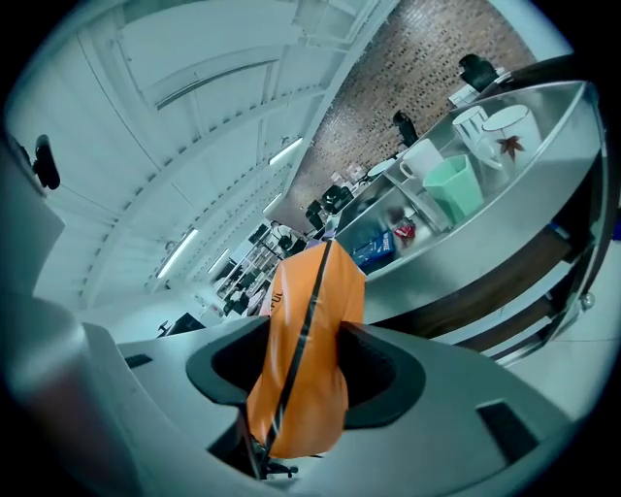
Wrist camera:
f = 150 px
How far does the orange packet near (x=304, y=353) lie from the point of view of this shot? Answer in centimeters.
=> Approximately 7.4 centimeters.
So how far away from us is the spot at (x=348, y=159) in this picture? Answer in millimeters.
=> Approximately 3542 millimeters.
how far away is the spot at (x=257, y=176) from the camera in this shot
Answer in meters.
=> Approximately 3.508 meters.
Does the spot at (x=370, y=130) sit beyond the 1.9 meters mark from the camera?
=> Yes.
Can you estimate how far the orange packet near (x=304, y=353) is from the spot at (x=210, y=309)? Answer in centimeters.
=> Approximately 396.6 centimeters.
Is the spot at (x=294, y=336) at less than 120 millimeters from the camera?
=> Yes.
